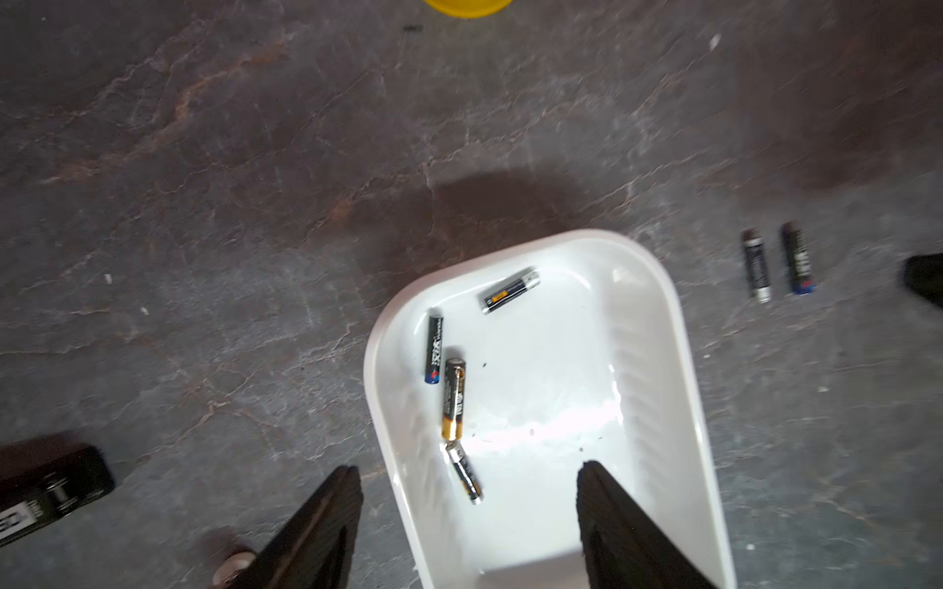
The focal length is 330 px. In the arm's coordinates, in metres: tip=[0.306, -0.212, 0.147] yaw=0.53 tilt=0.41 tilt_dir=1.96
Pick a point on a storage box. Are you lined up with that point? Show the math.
Storage box: at (657, 357)
Going straight down, the gripper lands at: (457, 361)
Error right in the picture: about 0.112 m
Error up in the picture: about 0.010 m
Picture right, in the arm's axes = (cos(yaw), sin(yaw)) = (cos(0.53), sin(0.53)) = (0.863, 0.506)
Picture up, in the arm's axes = (-sin(yaw), cos(yaw)) = (-0.506, 0.863)
Move = error right * picture right + error up * picture up = 0.112 * (0.863, 0.506) + 0.010 * (-0.506, 0.863) = (0.092, 0.065) m
Goal = tip + move = (0.306, -0.212) + (0.092, 0.065) = (0.398, -0.147) m
Length of the move = sqrt(0.092^2 + 0.065^2) = 0.113 m
Lined up (within 0.02 m)? 0.113 >= 0.02, so no
